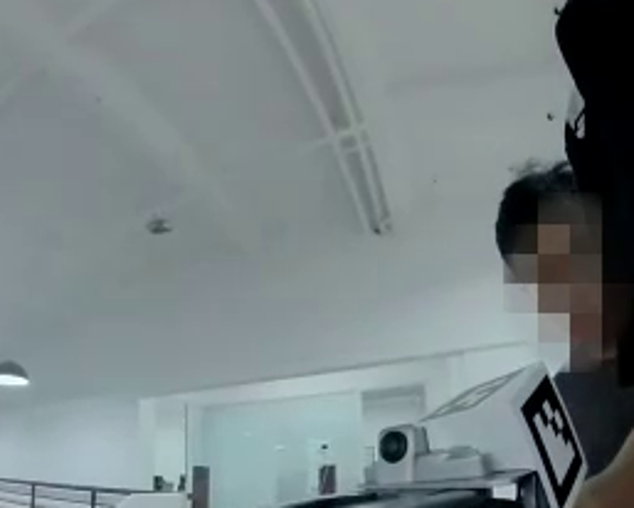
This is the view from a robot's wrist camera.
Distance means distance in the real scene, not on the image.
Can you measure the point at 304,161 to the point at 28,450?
5.76 m.
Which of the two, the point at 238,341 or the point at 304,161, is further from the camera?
The point at 238,341.
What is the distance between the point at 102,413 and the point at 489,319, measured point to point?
4.71 m.
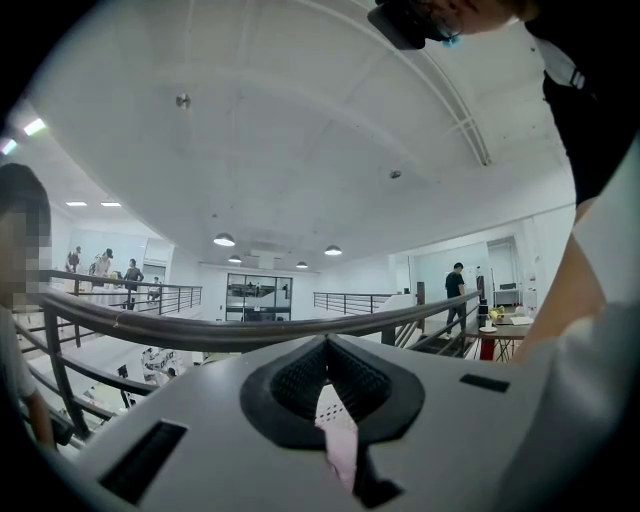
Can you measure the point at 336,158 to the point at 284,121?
1.20 m.
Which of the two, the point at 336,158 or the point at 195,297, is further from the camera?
The point at 195,297.
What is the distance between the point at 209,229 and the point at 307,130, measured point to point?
5.12 m.
